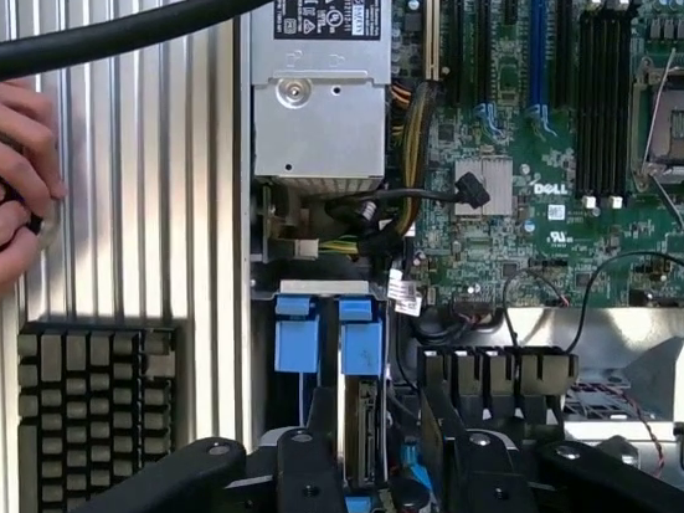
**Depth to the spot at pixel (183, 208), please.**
40.5 cm.

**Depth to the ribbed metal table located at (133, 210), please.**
40.6 cm.

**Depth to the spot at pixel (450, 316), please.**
38.6 cm.

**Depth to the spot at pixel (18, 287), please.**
40.8 cm.

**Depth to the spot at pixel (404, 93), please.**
34.5 cm.

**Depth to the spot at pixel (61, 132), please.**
40.3 cm.

